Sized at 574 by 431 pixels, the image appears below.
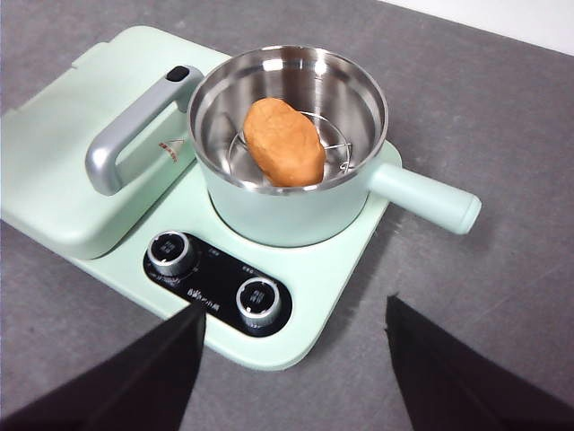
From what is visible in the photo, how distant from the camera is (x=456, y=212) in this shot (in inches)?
11.68

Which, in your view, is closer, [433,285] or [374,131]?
[374,131]

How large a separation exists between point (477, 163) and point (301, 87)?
0.784ft

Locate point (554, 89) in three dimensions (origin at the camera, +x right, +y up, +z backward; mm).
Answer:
(349, 168, -544)

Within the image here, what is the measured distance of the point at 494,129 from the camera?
19.83 inches

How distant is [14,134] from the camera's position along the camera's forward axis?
377 mm

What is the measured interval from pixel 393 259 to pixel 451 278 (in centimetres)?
5.8

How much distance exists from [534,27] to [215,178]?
1.825 feet

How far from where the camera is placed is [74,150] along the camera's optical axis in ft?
1.19

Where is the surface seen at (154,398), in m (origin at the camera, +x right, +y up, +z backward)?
(-0.030, -0.040, -0.088)

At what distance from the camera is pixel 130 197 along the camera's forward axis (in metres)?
0.34

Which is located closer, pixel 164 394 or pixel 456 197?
pixel 164 394

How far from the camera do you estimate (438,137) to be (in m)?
0.50

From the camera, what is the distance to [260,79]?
1.168 ft

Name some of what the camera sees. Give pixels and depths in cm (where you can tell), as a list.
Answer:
- wire rack (334, 148)
- potato (282, 141): 30.7 cm

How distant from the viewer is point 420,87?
54.6 cm

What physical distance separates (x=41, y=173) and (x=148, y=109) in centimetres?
11.0

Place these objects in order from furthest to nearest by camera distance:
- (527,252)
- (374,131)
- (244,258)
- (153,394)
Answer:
(527,252) → (244,258) → (374,131) → (153,394)
